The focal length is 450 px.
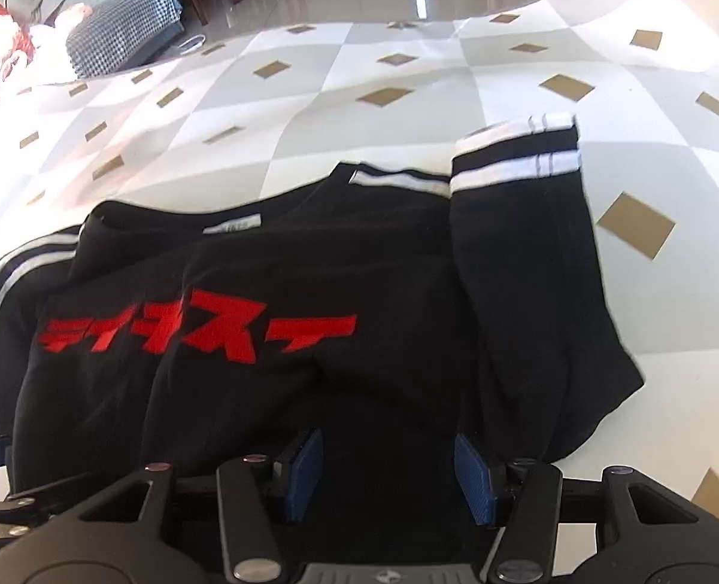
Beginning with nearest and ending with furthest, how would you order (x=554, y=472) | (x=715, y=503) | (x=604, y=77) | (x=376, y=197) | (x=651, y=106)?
(x=554, y=472)
(x=715, y=503)
(x=376, y=197)
(x=651, y=106)
(x=604, y=77)

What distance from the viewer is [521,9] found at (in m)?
0.629

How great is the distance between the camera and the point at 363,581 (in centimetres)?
5.1

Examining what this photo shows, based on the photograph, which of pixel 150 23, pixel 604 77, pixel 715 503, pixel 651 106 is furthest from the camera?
pixel 150 23

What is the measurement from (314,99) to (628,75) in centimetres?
34.7

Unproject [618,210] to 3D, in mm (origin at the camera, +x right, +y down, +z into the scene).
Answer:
(167, -57, 253)

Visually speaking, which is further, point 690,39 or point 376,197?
point 690,39

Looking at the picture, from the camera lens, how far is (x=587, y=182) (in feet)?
0.899

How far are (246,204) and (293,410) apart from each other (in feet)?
0.560

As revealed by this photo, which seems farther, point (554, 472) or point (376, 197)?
point (376, 197)

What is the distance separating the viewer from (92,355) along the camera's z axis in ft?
0.698

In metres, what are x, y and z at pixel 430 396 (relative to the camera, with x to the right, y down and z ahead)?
(0.030, 0.044, 0.183)

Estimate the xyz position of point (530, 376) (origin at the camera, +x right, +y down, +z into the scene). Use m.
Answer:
(0.069, 0.033, 0.168)

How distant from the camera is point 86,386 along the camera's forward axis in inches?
7.97

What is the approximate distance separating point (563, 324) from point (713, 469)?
106 millimetres

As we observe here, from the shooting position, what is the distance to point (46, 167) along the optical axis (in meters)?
0.589

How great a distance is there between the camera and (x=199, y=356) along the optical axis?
198mm

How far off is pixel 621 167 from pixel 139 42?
74.68 inches

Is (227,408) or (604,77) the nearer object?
(227,408)

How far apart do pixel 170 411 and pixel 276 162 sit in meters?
0.229

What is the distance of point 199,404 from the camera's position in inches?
7.39

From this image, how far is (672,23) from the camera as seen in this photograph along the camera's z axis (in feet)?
1.316

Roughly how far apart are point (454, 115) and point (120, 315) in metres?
0.293
